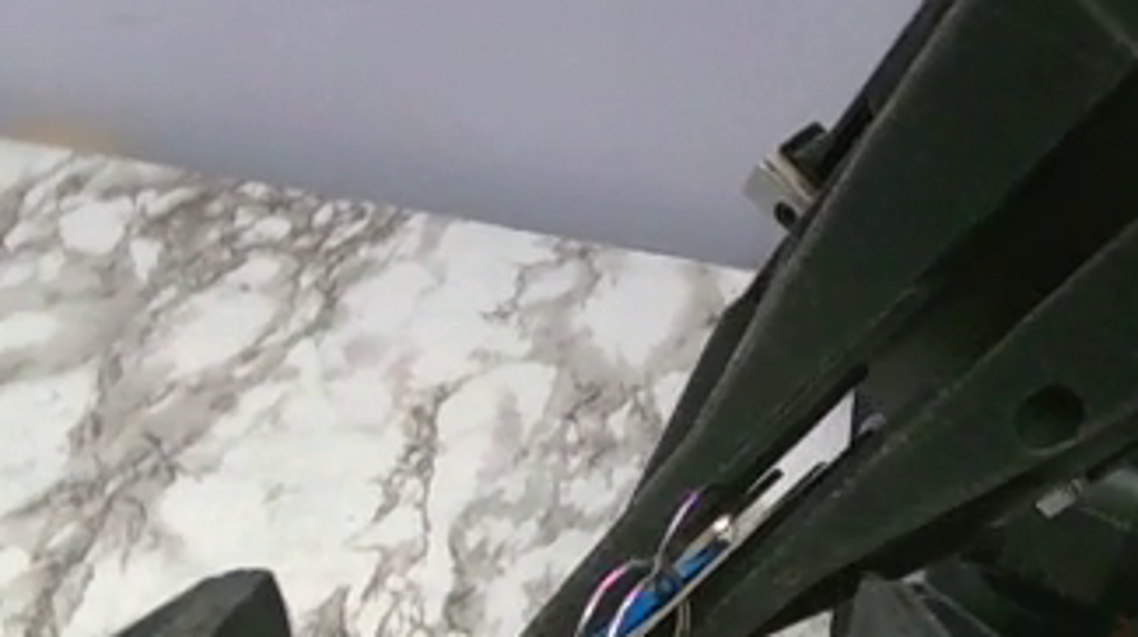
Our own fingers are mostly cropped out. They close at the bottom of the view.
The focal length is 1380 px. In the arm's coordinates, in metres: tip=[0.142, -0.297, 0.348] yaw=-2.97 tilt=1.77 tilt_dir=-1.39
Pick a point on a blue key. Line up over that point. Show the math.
Blue key: at (670, 579)
Spot straight below the gripper: below the image
Gap right in the image ≈ 0.015 m
Gap up in the image ≈ 0.034 m
Image right, in the arm's axes = (cos(yaw), sin(yaw)) = (cos(-2.97), sin(-2.97)) = (-0.985, -0.171)
Image up, in the arm's axes = (-sin(yaw), cos(yaw)) = (0.171, -0.985)
Move = gap right × image right + gap up × image up = 0.015 × (-0.985, -0.171) + 0.034 × (0.171, -0.985) = (-0.009, -0.036) m
New position = tip + move = (0.142, -0.297) + (-0.009, -0.036) = (0.133, -0.333) m
Distance to move = √((-0.009)² + (-0.036)²) = 0.037 m
Lined up before the move (within 0.02 m)? 0.037 ≥ 0.02, so no
